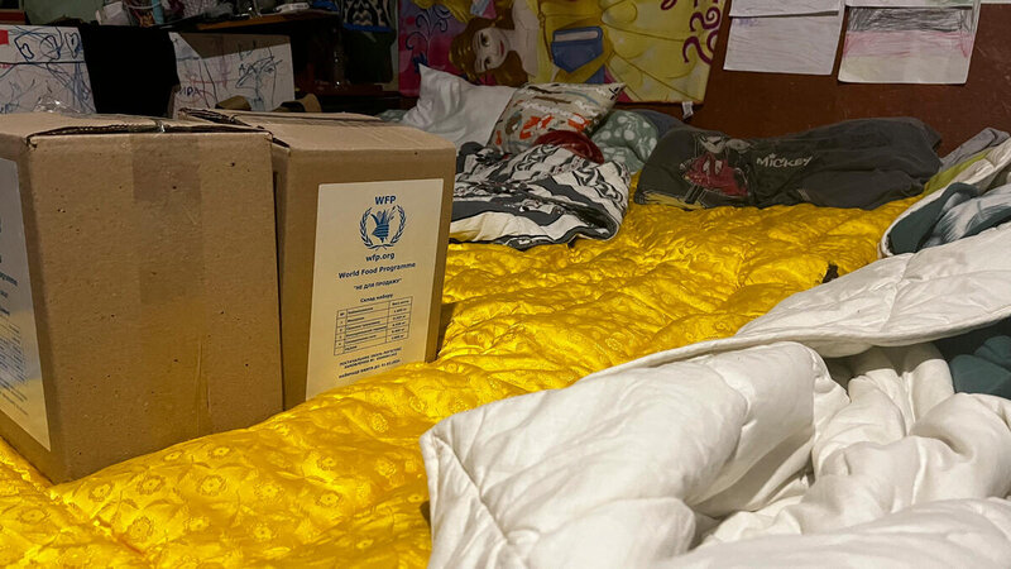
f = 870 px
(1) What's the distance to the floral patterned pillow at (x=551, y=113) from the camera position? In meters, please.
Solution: About 2.094 m.
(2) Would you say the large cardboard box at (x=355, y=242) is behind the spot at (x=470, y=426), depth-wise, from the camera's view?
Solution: Yes.
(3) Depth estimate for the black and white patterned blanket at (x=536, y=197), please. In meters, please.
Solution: About 1.649 m.
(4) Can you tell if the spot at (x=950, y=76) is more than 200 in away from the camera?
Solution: No.
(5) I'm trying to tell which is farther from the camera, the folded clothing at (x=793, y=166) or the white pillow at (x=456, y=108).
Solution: The white pillow.
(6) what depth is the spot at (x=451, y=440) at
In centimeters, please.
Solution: About 78.8 cm.
